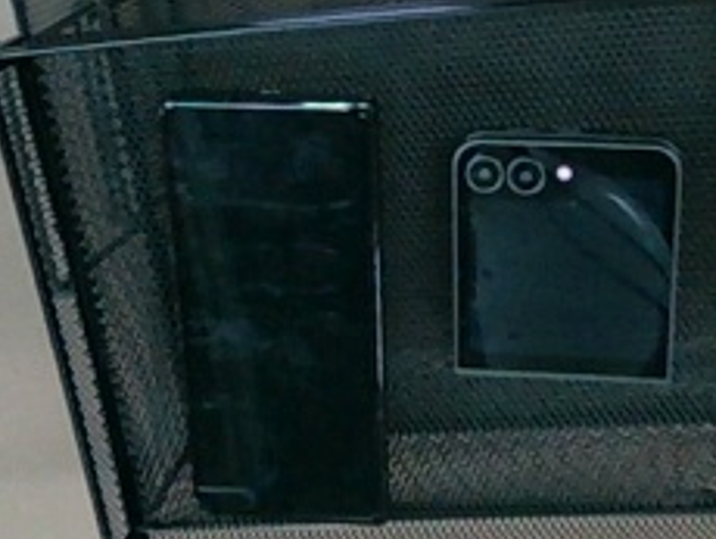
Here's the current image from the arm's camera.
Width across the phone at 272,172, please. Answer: roughly 6.8 cm
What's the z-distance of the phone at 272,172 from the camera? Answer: roughly 38.6 cm
